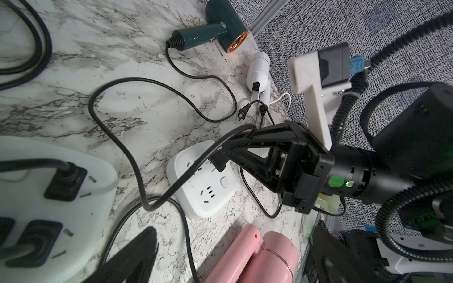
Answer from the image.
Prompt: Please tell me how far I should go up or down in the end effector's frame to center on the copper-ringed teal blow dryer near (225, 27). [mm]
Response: Up by 153 mm.

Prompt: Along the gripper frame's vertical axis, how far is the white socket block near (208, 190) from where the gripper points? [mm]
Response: Down by 69 mm.

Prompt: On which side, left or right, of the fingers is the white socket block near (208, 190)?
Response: Left.

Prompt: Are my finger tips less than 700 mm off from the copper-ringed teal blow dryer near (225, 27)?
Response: Yep.

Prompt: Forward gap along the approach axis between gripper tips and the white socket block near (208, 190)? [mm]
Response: About 112 mm.

